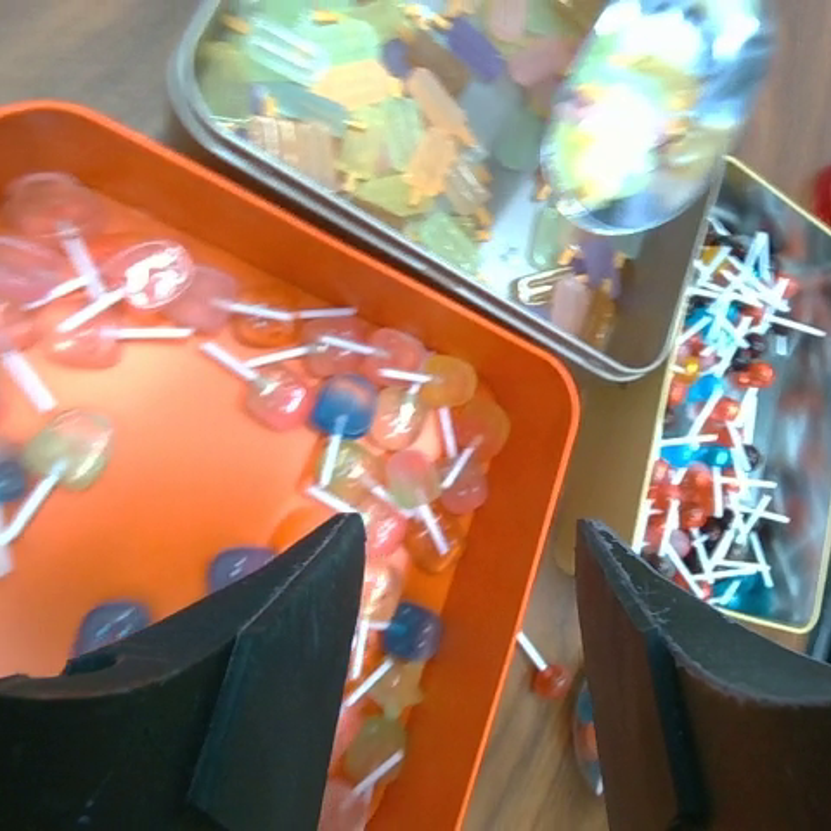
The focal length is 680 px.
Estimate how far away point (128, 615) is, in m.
0.206
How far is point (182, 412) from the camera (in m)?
0.219
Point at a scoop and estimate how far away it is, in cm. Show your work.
Pixel: (655, 99)
Endpoints: (575, 60), (730, 146)
Size in pixels = √((730 − 575)² + (146 − 60)²) = 177 px
Real size ≈ 6.1 cm
Distance from the camera = focal length × real size ÷ size in pixels = 680 × 6.1 ÷ 177 = 23.4 cm
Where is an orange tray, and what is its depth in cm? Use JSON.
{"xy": [196, 483], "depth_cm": 22.0}
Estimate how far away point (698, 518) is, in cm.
31.5
